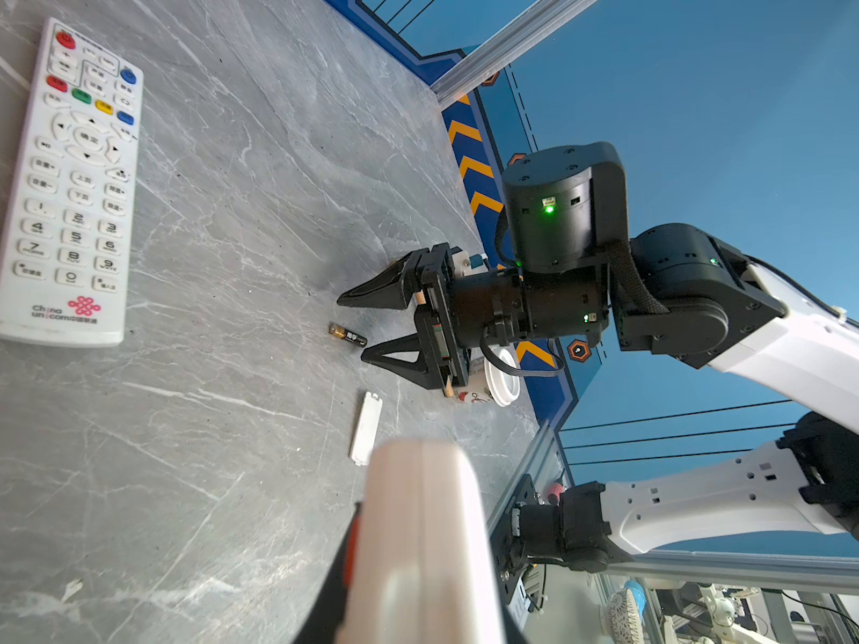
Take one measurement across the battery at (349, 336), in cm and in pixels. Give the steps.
Physical size ≈ 4.3 cm
Opposite edges: (328, 327), (366, 344)
Apparent size = √((366 - 328)² + (344 - 327)²) = 42 px
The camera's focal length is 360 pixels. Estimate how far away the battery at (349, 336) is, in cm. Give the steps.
Distance = focal length × physical size / apparent size = 360 × 4.3 / 42 = 36.9 cm
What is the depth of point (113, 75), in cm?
22.8
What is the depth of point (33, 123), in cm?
18.6
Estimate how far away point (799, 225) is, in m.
0.571
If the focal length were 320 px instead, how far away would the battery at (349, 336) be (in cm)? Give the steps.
Distance = focal length × physical size / apparent size = 320 × 4.3 / 42 = 32.8 cm
